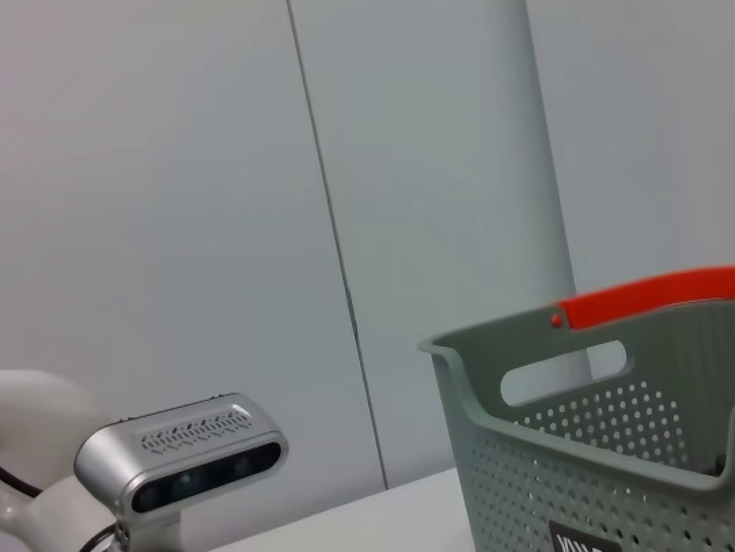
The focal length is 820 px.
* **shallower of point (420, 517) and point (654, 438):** Point (654, 438)
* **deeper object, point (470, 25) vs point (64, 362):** Point (470, 25)
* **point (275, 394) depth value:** 840 mm
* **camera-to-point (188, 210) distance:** 799 mm
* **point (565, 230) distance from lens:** 917 mm
